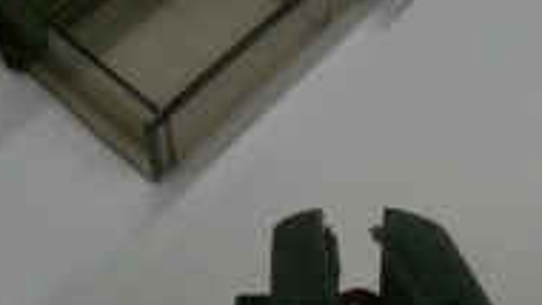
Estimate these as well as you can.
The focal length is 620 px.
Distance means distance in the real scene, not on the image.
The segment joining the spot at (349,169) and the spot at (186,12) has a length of 77 millimetres.
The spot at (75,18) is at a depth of 208 millimetres.
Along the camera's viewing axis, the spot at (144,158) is 183 millimetres out.
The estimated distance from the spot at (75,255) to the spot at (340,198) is 77 millimetres.
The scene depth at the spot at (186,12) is 213 millimetres.
